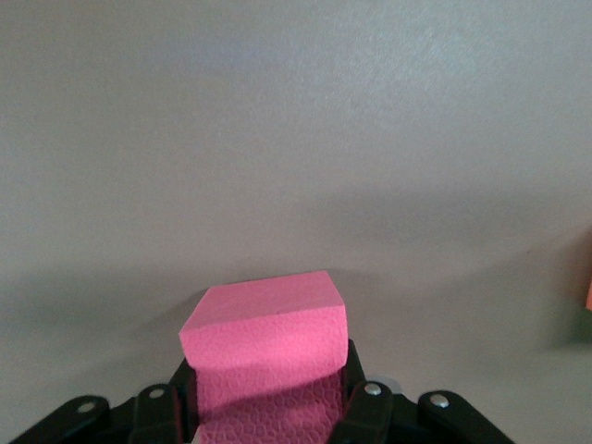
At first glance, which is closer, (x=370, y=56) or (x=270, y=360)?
(x=270, y=360)

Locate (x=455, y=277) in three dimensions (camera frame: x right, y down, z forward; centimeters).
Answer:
(9.2, 3.1, 20.9)

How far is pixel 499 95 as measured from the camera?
7.64 inches

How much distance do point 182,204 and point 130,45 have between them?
8.0 centimetres

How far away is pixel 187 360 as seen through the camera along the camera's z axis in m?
0.130

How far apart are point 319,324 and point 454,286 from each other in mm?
115

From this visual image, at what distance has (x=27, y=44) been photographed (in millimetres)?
167

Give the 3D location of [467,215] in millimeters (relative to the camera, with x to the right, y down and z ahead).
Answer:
(97, -5, 203)

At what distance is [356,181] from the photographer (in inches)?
7.64

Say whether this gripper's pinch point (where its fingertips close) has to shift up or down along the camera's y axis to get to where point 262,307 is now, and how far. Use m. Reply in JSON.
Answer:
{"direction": "up", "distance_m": 0.027}

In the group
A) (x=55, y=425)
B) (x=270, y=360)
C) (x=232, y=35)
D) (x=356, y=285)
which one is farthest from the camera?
(x=356, y=285)

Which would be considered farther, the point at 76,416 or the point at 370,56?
the point at 370,56

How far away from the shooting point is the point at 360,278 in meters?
0.203

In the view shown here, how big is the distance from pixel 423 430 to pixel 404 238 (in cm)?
11.5

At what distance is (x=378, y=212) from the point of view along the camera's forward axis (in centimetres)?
19.8

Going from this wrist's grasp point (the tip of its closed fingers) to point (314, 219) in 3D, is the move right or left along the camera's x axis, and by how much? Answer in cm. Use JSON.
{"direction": "right", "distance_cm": 2.0}

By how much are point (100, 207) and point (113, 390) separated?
0.104 m

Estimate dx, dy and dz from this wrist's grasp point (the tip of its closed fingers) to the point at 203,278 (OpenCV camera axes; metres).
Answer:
(-0.041, -0.030, 0.030)

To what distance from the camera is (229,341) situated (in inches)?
5.10

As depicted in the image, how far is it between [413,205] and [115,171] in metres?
0.159

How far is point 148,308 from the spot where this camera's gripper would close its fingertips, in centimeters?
7.8

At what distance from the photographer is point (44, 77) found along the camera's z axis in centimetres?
17.0

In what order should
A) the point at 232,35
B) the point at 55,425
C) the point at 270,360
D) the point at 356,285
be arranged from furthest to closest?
1. the point at 356,285
2. the point at 232,35
3. the point at 270,360
4. the point at 55,425

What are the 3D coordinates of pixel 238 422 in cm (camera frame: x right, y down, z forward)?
(-2.2, 7.3, 13.1)

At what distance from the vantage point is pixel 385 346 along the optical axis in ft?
0.694

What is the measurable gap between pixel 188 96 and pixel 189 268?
3.51 inches

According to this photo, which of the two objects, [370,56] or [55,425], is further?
[370,56]
